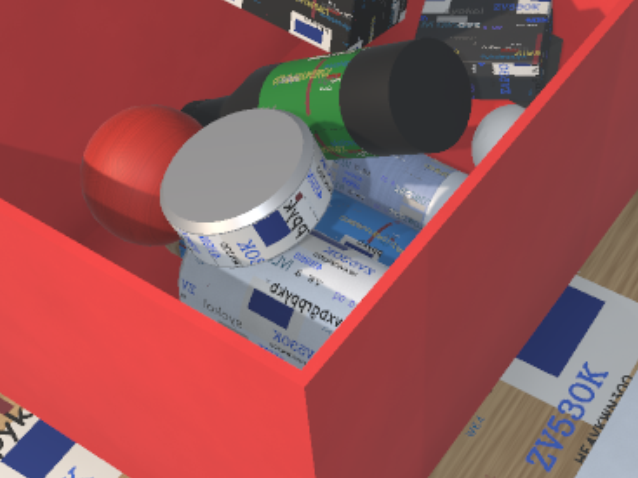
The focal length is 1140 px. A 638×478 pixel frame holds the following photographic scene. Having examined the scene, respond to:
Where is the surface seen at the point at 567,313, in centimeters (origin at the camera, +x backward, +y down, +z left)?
(-72.9, 4.9, -16.2)

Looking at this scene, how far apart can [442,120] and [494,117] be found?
0.155 metres

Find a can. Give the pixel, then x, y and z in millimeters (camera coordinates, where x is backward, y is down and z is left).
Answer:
(247,188), at (-560, -24, 34)

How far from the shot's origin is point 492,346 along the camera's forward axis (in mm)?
652

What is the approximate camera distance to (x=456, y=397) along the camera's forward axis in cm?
63.4

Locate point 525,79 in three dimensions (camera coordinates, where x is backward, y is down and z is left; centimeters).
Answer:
(-67.7, -9.6, -12.4)

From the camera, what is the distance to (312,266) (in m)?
0.585

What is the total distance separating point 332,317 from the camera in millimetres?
569

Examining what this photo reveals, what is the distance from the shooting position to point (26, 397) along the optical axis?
27.03 inches

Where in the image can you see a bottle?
(362, 98)

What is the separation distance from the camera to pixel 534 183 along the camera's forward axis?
0.581m

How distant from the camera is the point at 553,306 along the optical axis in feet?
2.407

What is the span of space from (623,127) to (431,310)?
22.6 centimetres

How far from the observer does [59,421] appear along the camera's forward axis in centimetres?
67.9
